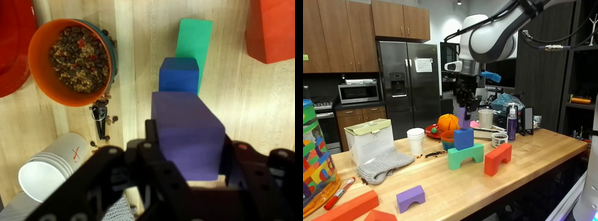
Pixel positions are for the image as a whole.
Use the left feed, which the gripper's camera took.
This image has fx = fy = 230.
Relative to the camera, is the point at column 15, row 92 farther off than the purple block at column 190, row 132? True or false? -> true
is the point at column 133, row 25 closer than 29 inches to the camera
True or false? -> true
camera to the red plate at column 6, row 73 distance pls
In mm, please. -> approximately 389 millimeters
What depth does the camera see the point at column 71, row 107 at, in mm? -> approximately 411 millimeters
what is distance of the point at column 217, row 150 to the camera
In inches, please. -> approximately 5.2 inches
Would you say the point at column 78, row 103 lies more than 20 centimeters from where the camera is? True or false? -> true
